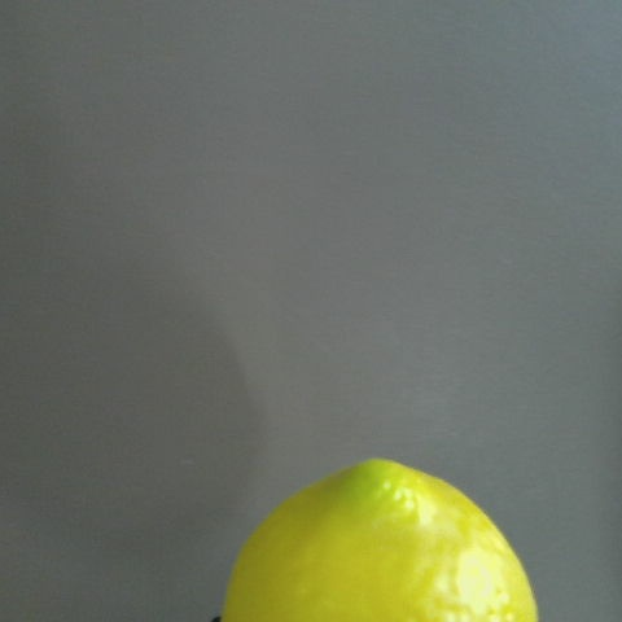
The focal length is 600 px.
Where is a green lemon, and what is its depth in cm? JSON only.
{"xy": [380, 543], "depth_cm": 11.6}
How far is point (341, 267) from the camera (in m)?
0.189
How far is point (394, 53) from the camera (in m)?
0.183
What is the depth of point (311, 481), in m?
0.202
